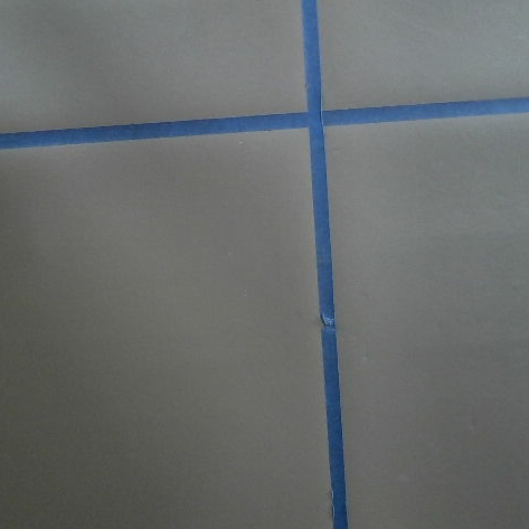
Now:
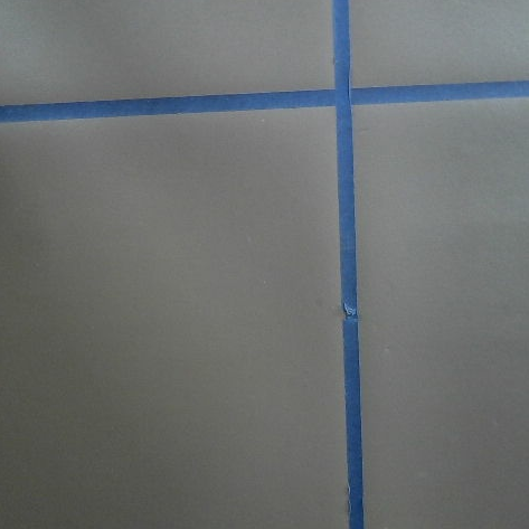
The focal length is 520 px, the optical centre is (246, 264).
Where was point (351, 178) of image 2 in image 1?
[325, 195]
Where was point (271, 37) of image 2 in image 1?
[246, 65]
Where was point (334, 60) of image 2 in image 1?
[307, 85]
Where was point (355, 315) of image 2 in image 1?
[332, 325]
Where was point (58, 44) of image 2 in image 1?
[47, 75]
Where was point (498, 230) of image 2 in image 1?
[467, 241]
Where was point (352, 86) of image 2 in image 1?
[324, 109]
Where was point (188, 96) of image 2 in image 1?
[170, 121]
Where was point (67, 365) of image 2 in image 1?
[59, 378]
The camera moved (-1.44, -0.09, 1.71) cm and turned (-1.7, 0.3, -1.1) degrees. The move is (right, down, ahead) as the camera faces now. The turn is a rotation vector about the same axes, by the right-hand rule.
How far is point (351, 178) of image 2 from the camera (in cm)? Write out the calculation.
In image 1: (325, 195)
Lens distortion: small
Corrected for the turn = (325, 195) rotated by (1.7, -0.3, 1.1) degrees = (324, 181)
Parallax in x = 324 - 351 = -27 px
Pixels from centre = 324 - 246 = 78 px
Depth = (focal length * move right - pixels from centre * move ahead) / parallax = (520 * (-1.44) - 78 * 1.71) / (-27) = (-748.8 - 133.38) / (-27) = -882.18 / (-27) = 32.7 cm
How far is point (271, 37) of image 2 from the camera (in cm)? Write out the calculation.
In image 1: (246, 65)
Lens distortion: small
Corrected for the turn = (246, 65) rotated by (1.7, -0.3, 1.1) degrees = (247, 47)
Parallax in x = 247 - 271 = -24 px
Pixels from centre = 247 - 246 = 1 px
Depth = (focal length * move right - pixels from centre * move ahead) / parallax = (520 * (-1.44) - 1 * 1.71) / (-24) = (-748.8 - 1.71) / (-24) = -750.51 / (-24) = 31.3 cm
